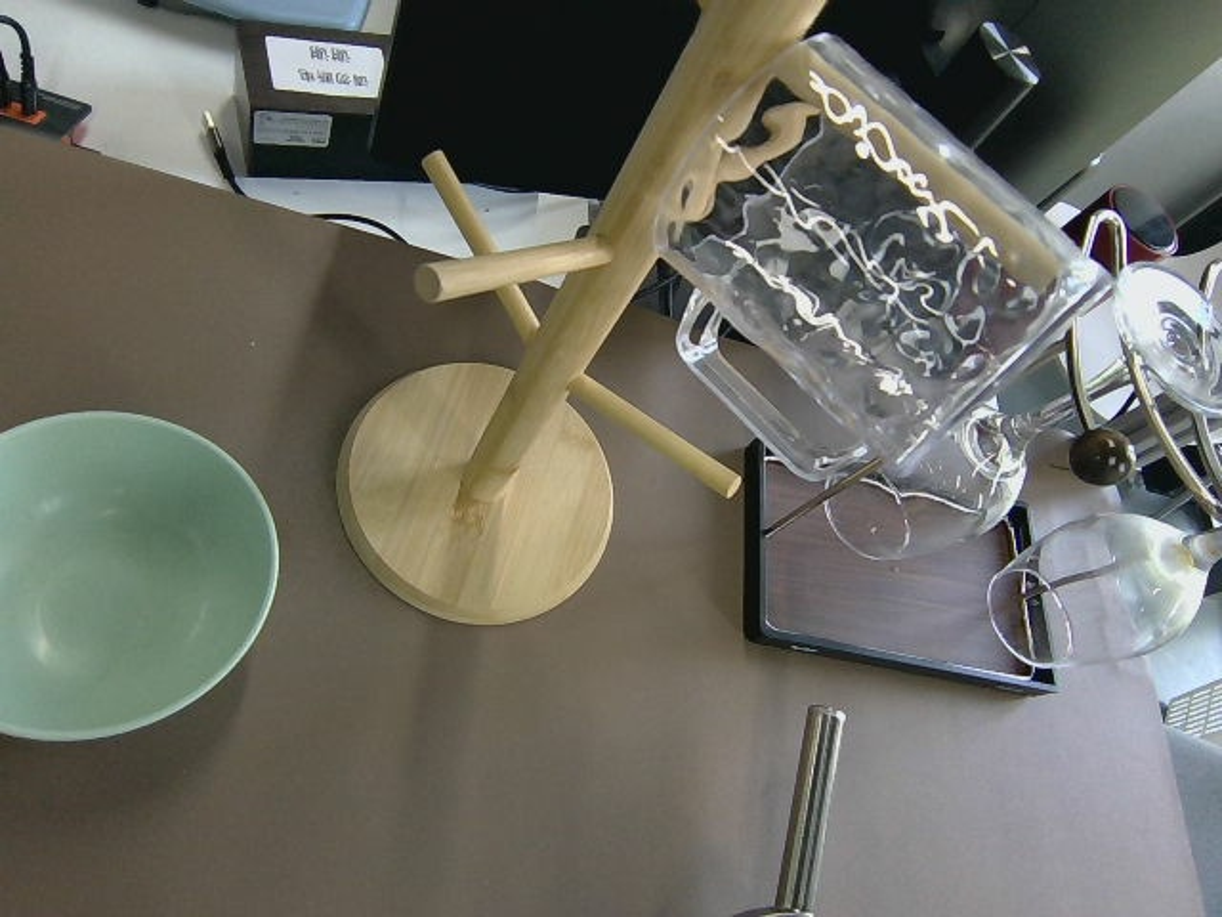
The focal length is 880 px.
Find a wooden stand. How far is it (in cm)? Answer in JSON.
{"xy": [472, 476], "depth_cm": 44.9}
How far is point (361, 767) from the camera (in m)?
0.40
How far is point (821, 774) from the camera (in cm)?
42.3
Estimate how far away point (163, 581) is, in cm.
38.9
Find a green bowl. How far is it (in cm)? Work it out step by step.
Position in the image: (138, 535)
Opposite edges: (139, 415), (139, 726)
Apparent span = 726 − 415 = 311 px
Actual span ≈ 12.9 cm
Distance from the camera = focal length × actual span ÷ apparent span = 880 × 12.9 ÷ 311 = 36.5 cm
